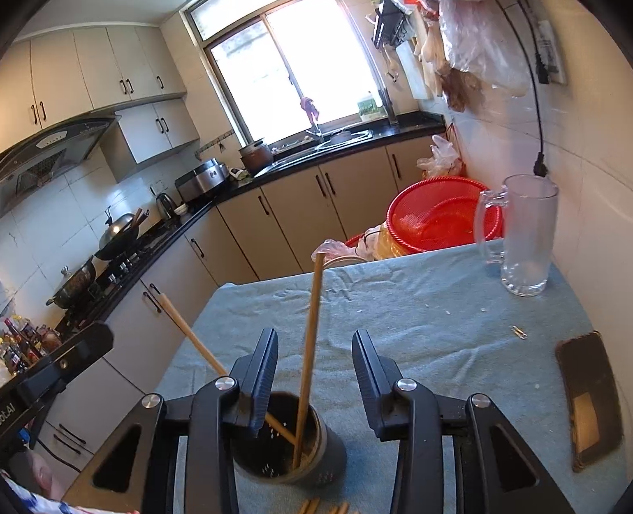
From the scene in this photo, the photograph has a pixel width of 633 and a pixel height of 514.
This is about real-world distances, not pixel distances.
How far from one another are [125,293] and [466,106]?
1515 mm

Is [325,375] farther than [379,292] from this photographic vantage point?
No

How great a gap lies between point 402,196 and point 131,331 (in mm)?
1162

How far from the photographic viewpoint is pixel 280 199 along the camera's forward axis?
56.39 inches

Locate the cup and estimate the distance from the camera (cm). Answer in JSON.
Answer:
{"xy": [323, 459], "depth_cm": 15.0}

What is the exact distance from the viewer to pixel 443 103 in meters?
0.906

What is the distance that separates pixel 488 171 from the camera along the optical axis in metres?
0.697

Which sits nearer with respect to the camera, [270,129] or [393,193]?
[393,193]

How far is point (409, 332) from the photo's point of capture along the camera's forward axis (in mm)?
305

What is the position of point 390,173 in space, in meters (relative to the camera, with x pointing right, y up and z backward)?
(0.381, 0.436, -1.226)

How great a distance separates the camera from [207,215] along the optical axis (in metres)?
1.438

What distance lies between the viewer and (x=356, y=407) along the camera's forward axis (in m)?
0.245

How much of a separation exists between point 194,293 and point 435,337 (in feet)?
4.105

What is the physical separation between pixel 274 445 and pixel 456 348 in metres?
0.228

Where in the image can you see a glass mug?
(524,237)

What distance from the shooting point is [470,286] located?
32.1 cm

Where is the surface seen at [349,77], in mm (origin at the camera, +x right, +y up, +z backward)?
(238, 1280, -1457)

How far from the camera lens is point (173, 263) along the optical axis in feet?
3.732

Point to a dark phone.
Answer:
[590,402]

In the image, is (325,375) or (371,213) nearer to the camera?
(325,375)
